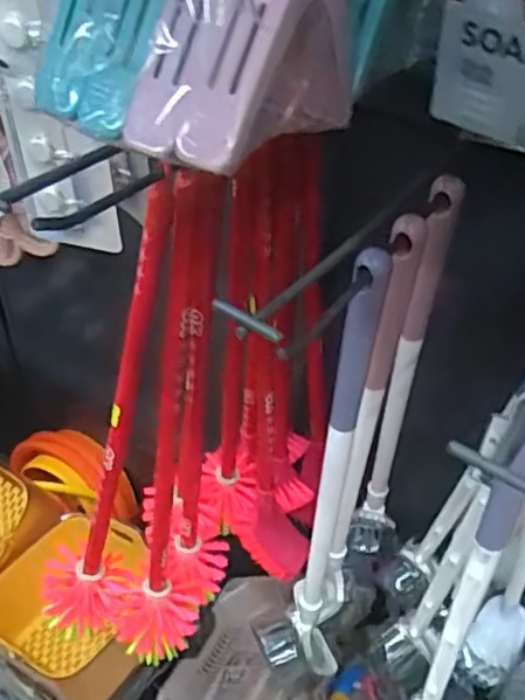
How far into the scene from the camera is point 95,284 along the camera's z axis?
1.626m

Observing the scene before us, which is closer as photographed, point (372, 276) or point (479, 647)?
point (372, 276)

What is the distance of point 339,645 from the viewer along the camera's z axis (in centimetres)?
108.3

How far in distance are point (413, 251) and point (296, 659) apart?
44.8cm

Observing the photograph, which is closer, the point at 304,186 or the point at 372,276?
the point at 372,276

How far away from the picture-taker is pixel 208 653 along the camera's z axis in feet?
3.653

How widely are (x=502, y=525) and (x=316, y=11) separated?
0.337 m

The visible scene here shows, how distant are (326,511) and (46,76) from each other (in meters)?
0.422

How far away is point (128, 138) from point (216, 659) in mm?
987

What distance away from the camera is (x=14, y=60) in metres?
0.512

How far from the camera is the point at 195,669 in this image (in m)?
1.100

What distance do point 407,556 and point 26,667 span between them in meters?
0.547

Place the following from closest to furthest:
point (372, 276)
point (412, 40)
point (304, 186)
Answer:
point (412, 40)
point (372, 276)
point (304, 186)

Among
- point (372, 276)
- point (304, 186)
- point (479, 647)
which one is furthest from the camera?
point (479, 647)

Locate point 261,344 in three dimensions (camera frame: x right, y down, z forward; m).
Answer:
(-0.003, -0.004, 0.782)

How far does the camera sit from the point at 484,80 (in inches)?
10.64

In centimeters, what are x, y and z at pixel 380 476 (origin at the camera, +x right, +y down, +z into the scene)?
(12.5, 13.7, 77.6)

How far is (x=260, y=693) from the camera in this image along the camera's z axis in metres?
0.939

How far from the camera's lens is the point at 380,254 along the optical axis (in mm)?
455

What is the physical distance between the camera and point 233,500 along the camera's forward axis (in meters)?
0.851

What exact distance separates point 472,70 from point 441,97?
0.71 inches

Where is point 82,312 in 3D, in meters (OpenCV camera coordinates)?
(-0.430, -0.084, 1.717)
